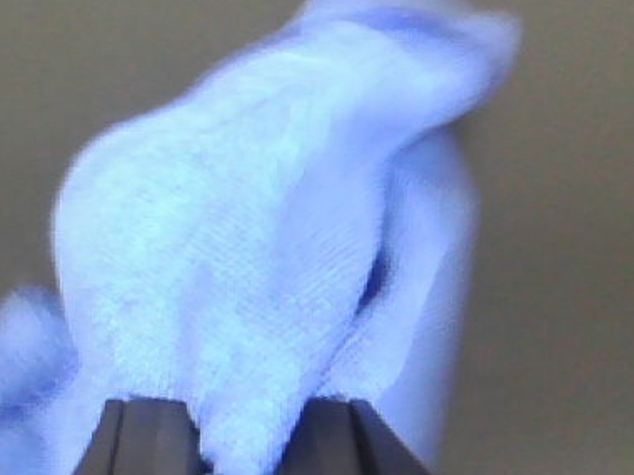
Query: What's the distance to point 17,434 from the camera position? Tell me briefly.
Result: About 7.2 inches from the camera.
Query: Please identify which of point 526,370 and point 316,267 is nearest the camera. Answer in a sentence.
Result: That's point 316,267.
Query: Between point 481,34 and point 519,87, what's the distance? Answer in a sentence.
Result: The distance is about 1.1 inches.
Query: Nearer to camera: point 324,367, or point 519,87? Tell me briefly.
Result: Looks like point 324,367.
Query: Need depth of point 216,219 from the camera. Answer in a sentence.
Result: It's 5.6 inches away.
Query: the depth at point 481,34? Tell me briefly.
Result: Close to 8.9 inches.
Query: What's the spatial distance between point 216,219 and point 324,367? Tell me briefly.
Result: About 1.2 inches, straight-line.
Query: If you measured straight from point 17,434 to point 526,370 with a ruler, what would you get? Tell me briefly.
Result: About 4.4 inches apart.
